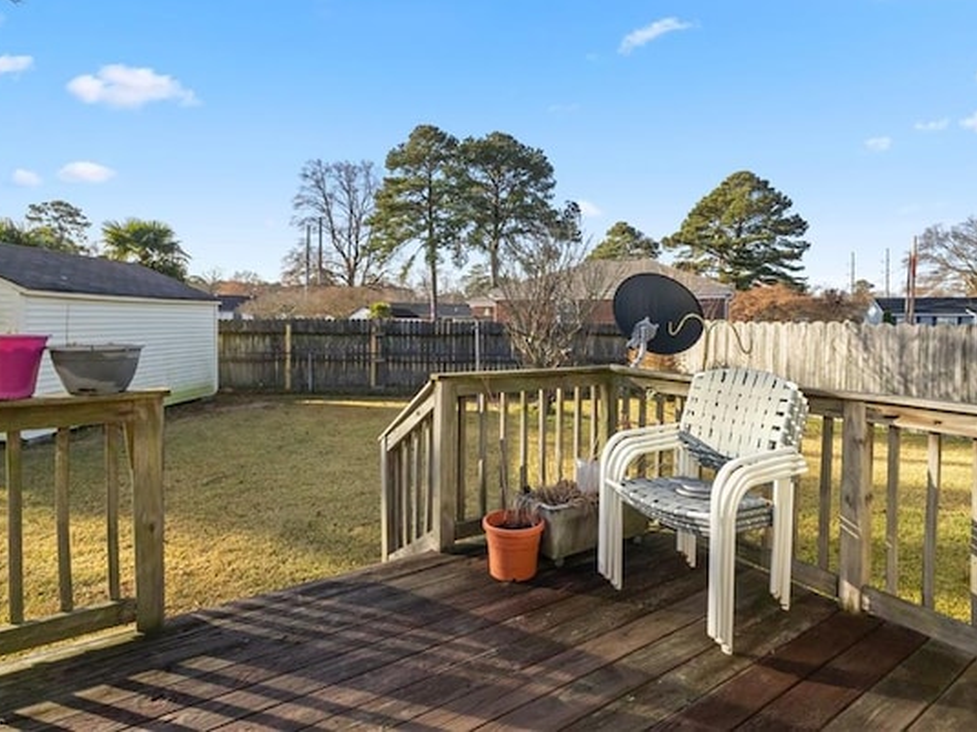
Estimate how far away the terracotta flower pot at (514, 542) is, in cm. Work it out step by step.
Edge pixels: (505, 511), (505, 582)
Real size: about 32.7 cm
Size in pixels = 582 - 511 = 71 px
Focal length: about 560 px
Distance = focal length * real size / size in pixels = 560 * 32.7 / 71 = 257.9 cm
